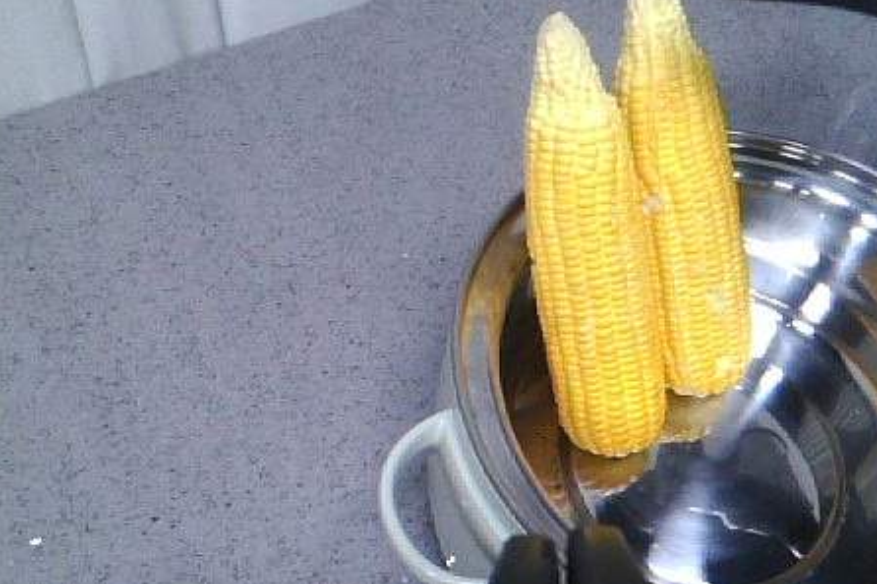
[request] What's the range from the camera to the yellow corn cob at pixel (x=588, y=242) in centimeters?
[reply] 36 cm
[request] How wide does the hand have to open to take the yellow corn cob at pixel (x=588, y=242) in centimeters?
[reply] 5 cm
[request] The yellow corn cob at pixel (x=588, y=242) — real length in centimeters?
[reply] 18 cm
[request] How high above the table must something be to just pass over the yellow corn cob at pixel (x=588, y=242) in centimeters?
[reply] 20 cm
